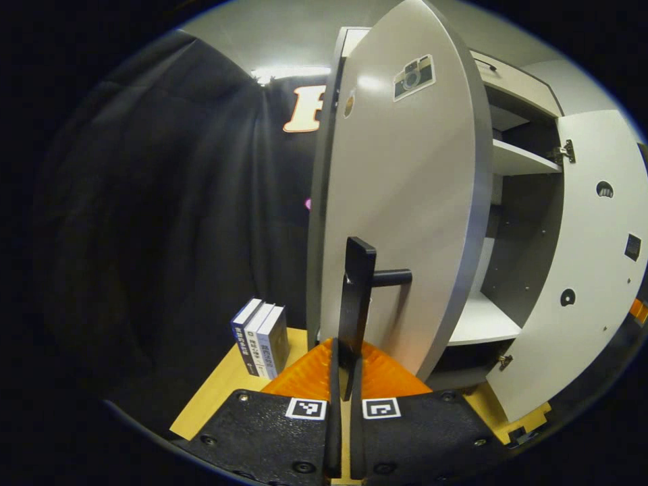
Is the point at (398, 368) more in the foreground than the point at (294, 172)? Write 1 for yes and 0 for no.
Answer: 1
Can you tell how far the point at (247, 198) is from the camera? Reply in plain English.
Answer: I'd say 821 mm.
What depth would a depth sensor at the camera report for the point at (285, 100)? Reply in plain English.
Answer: That's 705 mm.
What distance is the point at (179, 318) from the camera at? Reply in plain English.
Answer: Roughly 660 mm from the viewpoint.
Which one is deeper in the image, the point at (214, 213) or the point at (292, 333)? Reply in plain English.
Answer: I think the point at (214, 213).
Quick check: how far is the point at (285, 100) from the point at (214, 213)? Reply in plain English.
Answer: 602 mm
